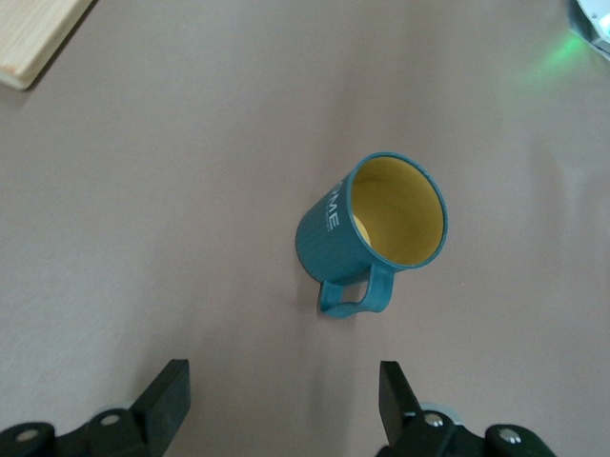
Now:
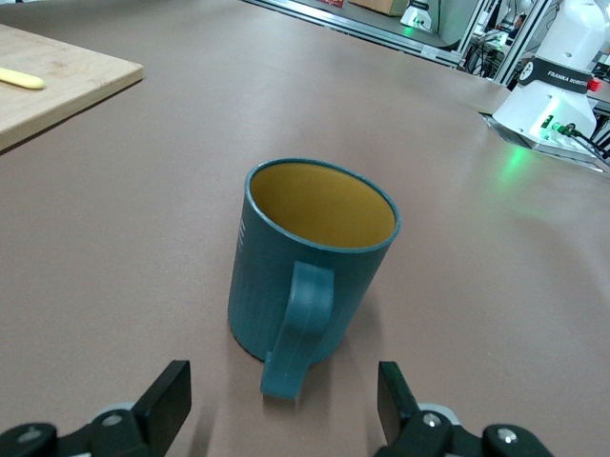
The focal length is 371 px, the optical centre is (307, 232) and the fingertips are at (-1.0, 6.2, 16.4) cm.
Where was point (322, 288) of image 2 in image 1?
[386, 289]
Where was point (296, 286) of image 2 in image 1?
[371, 286]
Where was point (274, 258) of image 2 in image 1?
[355, 254]
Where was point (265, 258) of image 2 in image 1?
[349, 252]
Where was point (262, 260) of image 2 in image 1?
[346, 251]
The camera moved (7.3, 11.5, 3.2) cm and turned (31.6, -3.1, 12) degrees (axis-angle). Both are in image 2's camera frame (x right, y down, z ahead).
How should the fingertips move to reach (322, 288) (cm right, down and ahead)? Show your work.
Same point in image 1: (386, 289)
Lens distortion: small
Without the rotation = (386, 289) rotated by (-31.6, 3.1, -12) degrees = (472, 519)
Shift in y = 519 − 288 = 231 px
Pixels from centre = 519 − 232 = 287 px
Depth = (focal length × move down − pixels from centre × move ahead) / shift = (371 × 11.5 − 287 × 3.2) / 231 = (4266.5 − 918.4) / 231 = 3348.1 / 231 = 14.5 cm
Right of the camera = (x − centre x) × depth / focal length = (322 − 307) × 14.5 / 371 = 0.6 cm
Down from the camera = (y − centre y) × depth / focal length = (288 − 232) × 14.5 / 371 = 2.2 cm
Offset = (right, down, depth) − fingertips = (0.6, 2.2, 14.5) − (-1.0, 6.2, 16.4) = (1.6, -4.0, -1.9) cm
Between the fingers? no
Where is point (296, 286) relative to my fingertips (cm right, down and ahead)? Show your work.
Same point in image 1: (371, 286)
Lens distortion: small
Without the rotation = (371, 286) rotated by (-31.6, 3.1, -12) degrees = (452, 519)
Shift in y = 519 − 286 = 233 px
Pixels from centre = 519 − 232 = 287 px
Depth = (focal length × move down − pixels from centre × move ahead) / shift = (371 × 11.5 − 287 × 3.2) / 233 = (4266.5 − 918.4) / 233 = 3348.1 / 233 = 14.4 cm
Right of the camera = (x − centre x) × depth / focal length = (296 − 307) × 14.4 / 371 = -0.4 cm
Down from the camera = (y − centre y) × depth / focal length = (286 − 232) × 14.4 / 371 = 2.1 cm
Offset = (right, down, depth) − fingertips = (-0.4, 2.1, 14.4) − (-1.0, 6.2, 16.4) = (0.6, -4.1, -2.0) cm
Between the fingers? no
